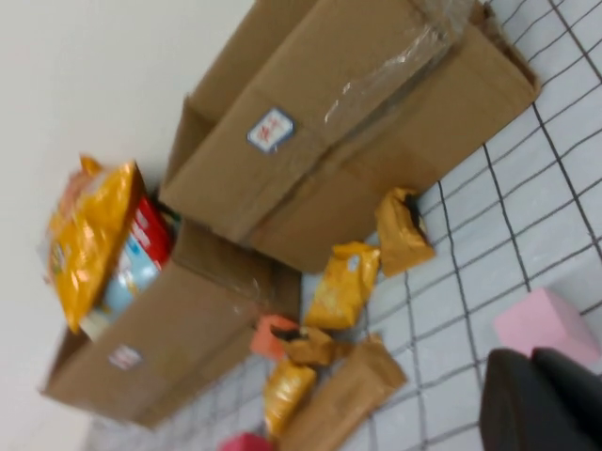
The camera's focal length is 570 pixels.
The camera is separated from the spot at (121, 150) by 692 mm.
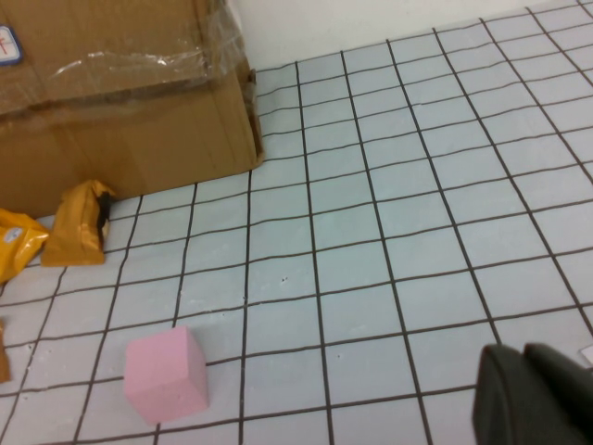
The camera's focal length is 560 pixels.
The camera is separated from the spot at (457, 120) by 514 mm.
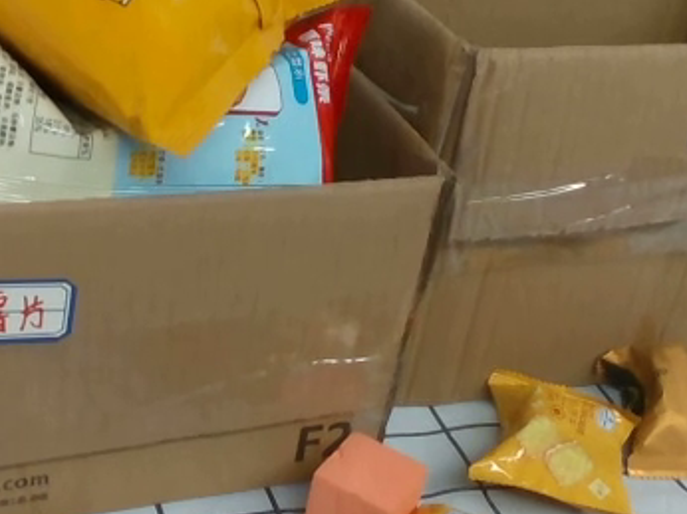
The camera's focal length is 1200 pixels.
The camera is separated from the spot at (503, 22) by 686 mm.
